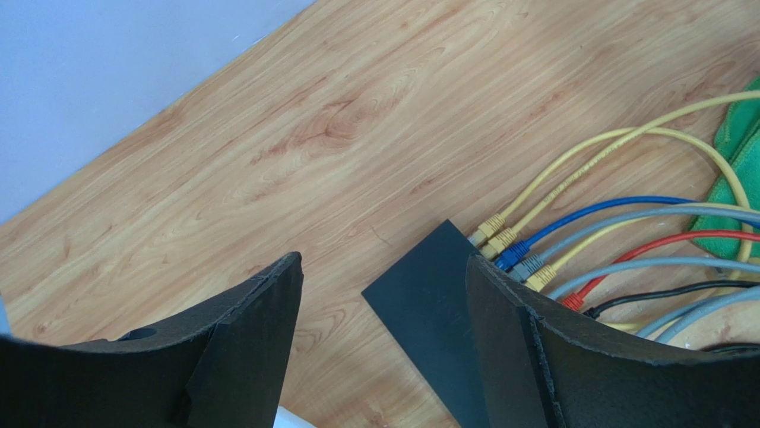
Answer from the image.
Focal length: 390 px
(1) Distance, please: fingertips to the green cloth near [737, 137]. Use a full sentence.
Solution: From the fingertips, the distance to the green cloth near [737, 137] comes to 0.351 meters.
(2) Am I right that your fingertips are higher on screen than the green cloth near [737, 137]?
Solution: No.
